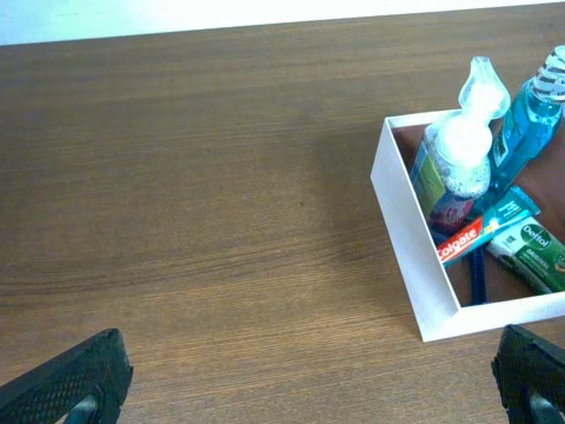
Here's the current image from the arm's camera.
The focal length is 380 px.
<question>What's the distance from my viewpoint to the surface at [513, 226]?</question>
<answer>Estimated at 356 mm.</answer>
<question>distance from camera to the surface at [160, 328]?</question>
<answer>About 353 mm.</answer>
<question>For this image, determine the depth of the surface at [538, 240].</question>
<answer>About 346 mm from the camera.</answer>
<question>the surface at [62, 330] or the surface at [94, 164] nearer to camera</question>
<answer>the surface at [62, 330]</answer>
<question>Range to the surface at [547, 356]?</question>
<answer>Roughly 71 mm from the viewpoint.</answer>
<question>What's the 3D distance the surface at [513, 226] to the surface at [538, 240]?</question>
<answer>Approximately 25 mm.</answer>
